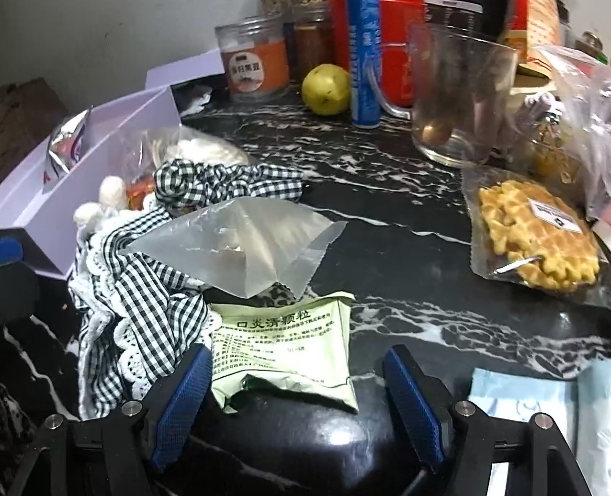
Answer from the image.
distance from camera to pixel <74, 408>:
10.8 centimetres
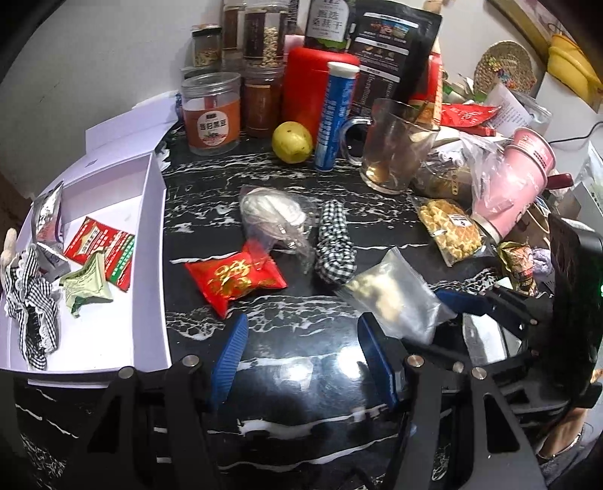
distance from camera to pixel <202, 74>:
25.9 centimetres
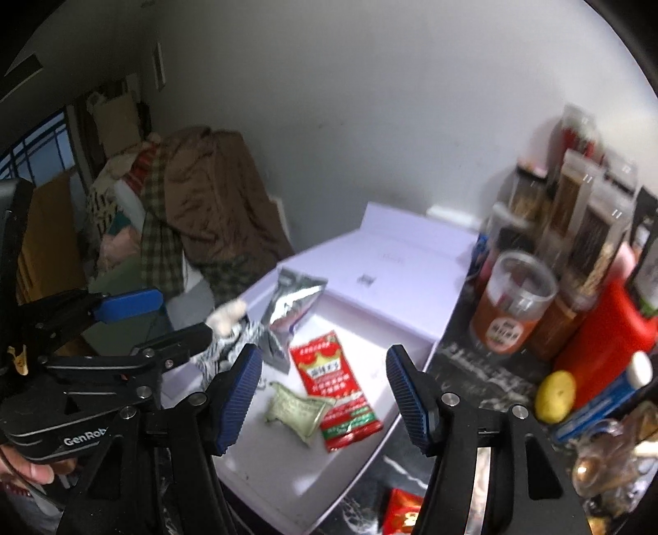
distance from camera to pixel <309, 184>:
70.5 centimetres
